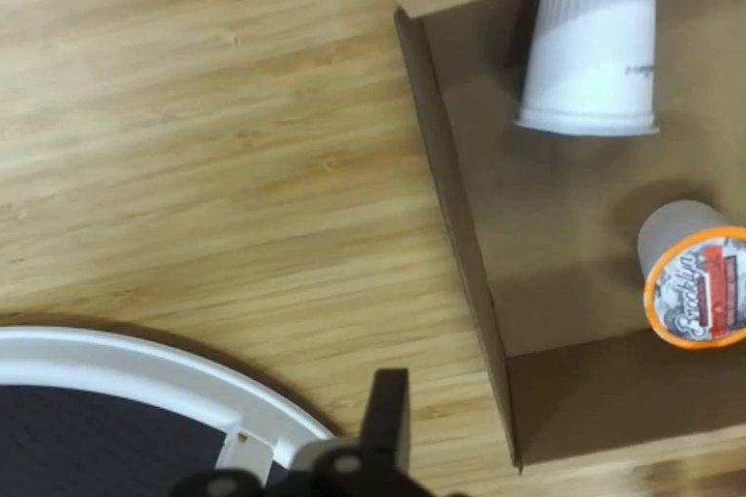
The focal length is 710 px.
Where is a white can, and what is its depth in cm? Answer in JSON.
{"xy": [590, 58], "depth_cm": 21.4}
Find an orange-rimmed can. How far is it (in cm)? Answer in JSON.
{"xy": [711, 287], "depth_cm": 25.7}
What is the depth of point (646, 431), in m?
0.268
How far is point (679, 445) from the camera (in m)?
0.264
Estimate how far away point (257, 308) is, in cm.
31.1
